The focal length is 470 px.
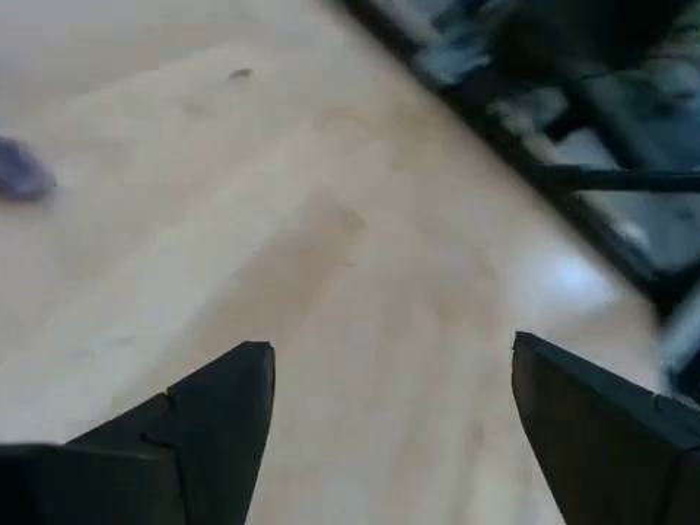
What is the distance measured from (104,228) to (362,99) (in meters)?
0.303

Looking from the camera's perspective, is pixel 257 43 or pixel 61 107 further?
pixel 257 43

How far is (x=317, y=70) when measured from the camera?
0.451 meters

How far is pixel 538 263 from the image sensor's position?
0.496m

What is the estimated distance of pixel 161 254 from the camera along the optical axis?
0.256 m

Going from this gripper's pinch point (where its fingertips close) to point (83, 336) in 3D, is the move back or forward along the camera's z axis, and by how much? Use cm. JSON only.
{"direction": "forward", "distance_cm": 10.3}

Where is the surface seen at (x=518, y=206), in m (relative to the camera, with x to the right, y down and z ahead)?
(0.193, -0.064, 0.542)

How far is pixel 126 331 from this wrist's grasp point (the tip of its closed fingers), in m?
0.164

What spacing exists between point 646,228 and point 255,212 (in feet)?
1.992

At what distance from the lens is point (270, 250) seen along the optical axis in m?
0.302

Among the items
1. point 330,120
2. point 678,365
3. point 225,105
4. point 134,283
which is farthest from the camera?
point 678,365

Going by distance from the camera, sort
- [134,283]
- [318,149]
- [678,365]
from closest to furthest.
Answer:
[134,283], [318,149], [678,365]

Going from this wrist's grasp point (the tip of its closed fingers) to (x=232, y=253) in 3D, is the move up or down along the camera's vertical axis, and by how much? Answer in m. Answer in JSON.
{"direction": "up", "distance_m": 0.026}

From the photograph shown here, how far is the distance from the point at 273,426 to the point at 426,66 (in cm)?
47.4

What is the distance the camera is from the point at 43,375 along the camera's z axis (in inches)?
7.67

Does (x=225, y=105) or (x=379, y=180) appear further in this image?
(x=379, y=180)

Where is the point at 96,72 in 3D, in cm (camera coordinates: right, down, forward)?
(-16.1, -12.1, 29.8)

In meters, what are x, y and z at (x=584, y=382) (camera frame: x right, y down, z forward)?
(0.039, 0.020, 0.079)

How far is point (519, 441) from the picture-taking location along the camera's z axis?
337 mm

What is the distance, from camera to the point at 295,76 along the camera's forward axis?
425 millimetres

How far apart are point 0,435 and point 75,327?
2.01 inches

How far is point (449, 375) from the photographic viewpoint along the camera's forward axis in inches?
13.11

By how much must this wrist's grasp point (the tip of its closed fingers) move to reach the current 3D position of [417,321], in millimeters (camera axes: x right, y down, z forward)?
(39, 23, 235)

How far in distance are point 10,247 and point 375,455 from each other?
0.694ft

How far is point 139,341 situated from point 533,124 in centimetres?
57.5

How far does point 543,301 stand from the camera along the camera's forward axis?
46.1 centimetres

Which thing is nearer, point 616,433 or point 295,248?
point 616,433
